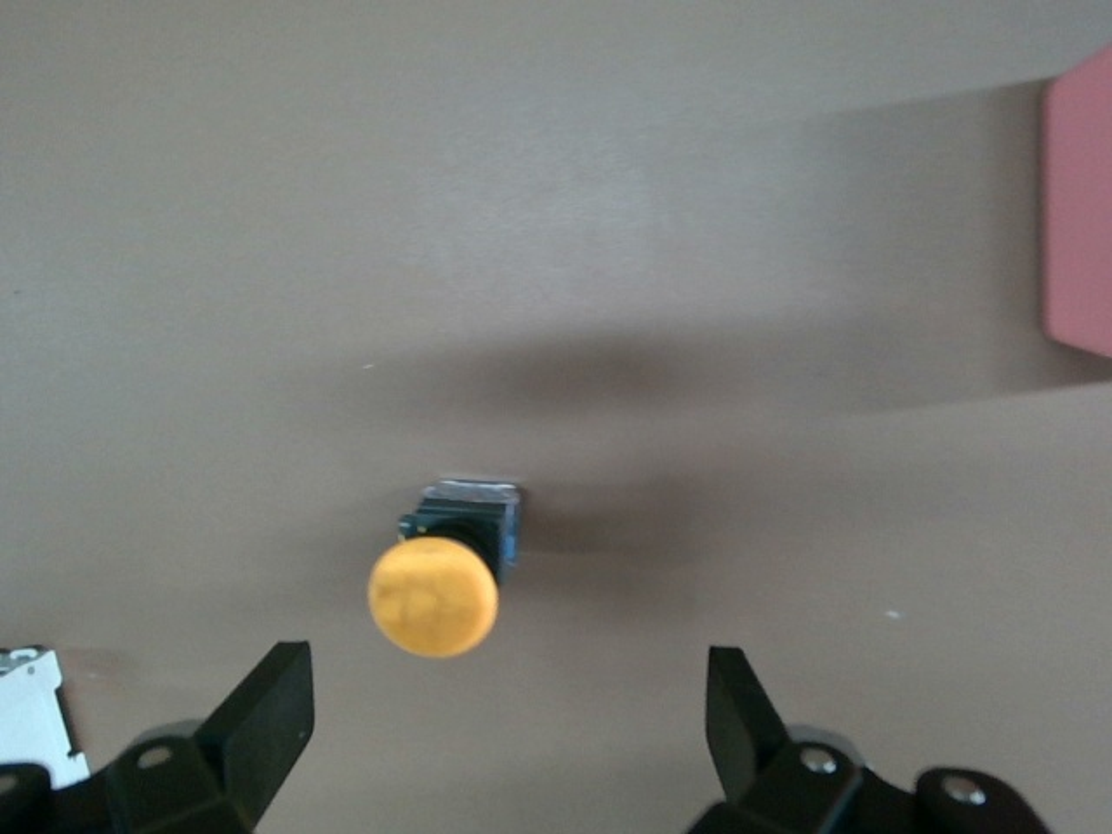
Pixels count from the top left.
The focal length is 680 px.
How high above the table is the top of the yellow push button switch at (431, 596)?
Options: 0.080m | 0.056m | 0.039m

0.080m

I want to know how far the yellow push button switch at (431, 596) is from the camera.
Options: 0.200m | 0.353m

0.200m

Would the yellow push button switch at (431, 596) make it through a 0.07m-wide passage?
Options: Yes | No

Yes

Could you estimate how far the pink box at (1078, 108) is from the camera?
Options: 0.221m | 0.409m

0.221m

